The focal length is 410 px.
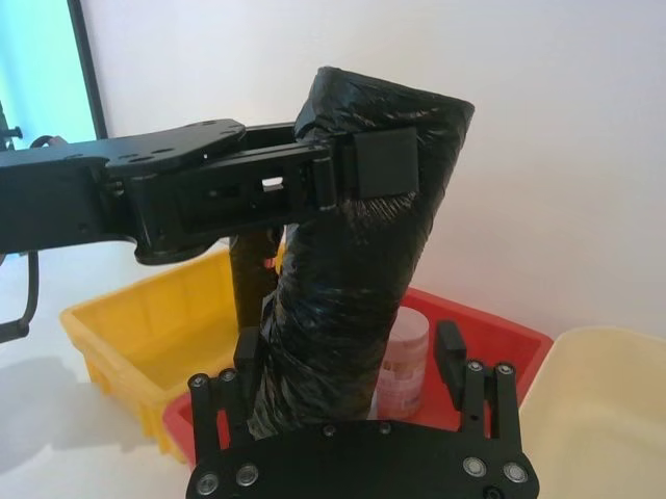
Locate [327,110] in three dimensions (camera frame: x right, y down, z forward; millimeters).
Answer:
(-2, -42, 123)

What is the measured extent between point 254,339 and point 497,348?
25.3 cm

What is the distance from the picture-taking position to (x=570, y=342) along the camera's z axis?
1.054 ft

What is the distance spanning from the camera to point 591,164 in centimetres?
34.1

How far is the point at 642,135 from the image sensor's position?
313mm

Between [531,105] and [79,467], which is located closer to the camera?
[79,467]

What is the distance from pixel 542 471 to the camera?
0.949 ft

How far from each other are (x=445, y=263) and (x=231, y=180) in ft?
1.258

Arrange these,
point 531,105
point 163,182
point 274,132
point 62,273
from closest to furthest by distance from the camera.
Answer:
point 163,182 < point 274,132 < point 531,105 < point 62,273

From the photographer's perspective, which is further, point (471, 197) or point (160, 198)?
point (471, 197)

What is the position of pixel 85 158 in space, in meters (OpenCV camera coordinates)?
(-0.067, -0.024, 0.108)

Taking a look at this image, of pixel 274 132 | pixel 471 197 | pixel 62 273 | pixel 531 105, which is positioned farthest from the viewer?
pixel 62 273

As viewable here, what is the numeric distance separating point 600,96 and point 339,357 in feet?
1.028

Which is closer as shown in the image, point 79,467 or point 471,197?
point 79,467

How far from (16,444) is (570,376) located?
44.6 centimetres

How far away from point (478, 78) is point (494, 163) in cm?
8.0

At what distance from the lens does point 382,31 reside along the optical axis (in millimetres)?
419

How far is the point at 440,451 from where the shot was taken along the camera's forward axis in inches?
4.15

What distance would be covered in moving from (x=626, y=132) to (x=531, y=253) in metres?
0.129

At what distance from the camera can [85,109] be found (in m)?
0.857

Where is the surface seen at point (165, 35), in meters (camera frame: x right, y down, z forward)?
(-0.262, -0.332, 0.628)

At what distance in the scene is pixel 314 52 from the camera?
1.561 feet

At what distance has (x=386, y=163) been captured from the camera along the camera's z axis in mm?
121
